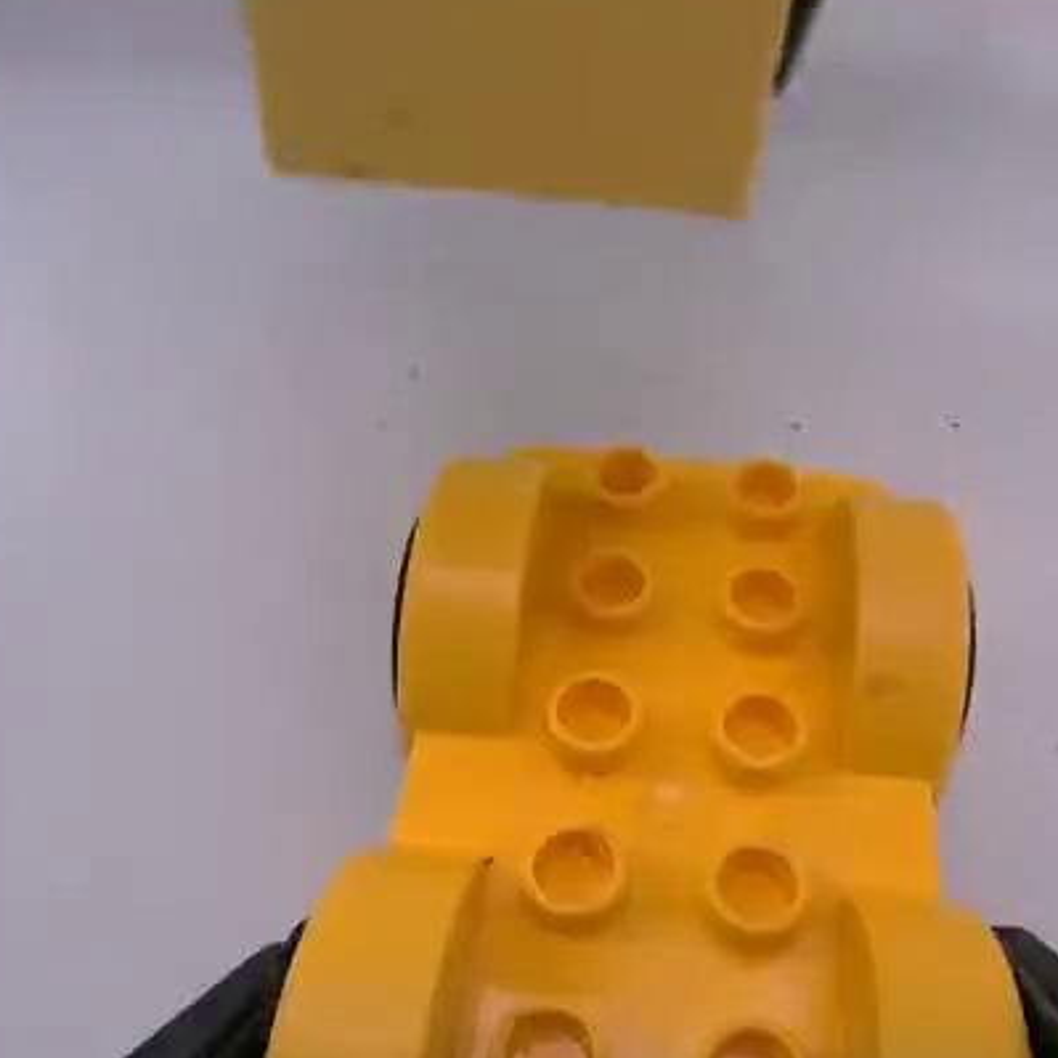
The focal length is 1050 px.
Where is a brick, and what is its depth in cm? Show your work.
Pixel: (507, 88)
Opposite edges: (261, 92), (778, 92)
Apparent size = 778 − 261 = 517 px
Real size ≈ 3.2 cm
Depth = focal length × real size / apparent size = 1050 × 3.2 / 517 = 6.5 cm
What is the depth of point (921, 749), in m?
0.099
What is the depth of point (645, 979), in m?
0.085
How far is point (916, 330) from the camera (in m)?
0.198
